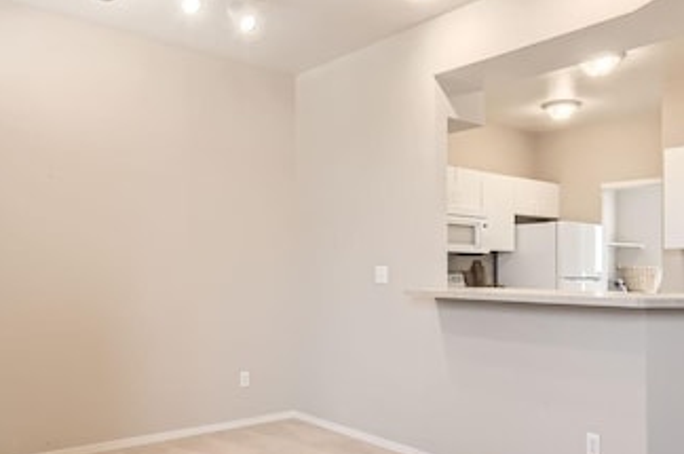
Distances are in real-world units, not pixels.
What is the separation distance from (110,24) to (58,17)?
0.31 m

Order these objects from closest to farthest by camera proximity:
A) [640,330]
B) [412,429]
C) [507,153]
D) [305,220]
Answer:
[640,330] → [412,429] → [305,220] → [507,153]

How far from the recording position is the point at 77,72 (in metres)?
4.18

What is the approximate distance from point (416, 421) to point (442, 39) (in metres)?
2.38

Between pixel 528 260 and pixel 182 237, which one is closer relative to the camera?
pixel 182 237

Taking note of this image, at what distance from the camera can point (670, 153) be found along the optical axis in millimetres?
4754

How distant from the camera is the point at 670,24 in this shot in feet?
9.92

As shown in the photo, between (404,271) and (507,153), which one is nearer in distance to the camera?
(404,271)

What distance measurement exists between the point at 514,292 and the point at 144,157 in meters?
2.64

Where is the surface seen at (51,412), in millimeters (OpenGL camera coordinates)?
(-1778, -1146, -3968)

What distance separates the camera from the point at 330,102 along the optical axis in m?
4.86

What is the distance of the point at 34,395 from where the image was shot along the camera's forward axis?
3.92m

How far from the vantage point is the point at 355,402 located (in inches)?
177

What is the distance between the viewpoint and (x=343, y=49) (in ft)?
15.1

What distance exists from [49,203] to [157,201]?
2.25 feet

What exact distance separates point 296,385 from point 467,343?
185 centimetres

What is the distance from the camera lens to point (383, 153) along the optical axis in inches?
172

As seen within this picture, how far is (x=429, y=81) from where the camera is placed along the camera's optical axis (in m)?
4.06

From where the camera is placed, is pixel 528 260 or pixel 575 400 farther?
pixel 528 260

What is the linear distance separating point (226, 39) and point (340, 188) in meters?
1.29

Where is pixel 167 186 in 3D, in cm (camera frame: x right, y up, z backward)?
(-120, 27, -454)

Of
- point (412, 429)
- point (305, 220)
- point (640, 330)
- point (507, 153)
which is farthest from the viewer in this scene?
point (507, 153)

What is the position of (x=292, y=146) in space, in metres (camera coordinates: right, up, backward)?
(-0.39, 0.63, -5.17)
